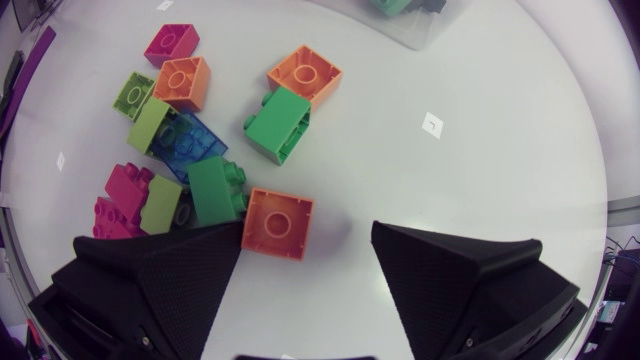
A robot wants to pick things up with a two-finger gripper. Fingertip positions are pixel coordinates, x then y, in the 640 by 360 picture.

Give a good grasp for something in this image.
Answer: [[246, 113], [312, 153]]

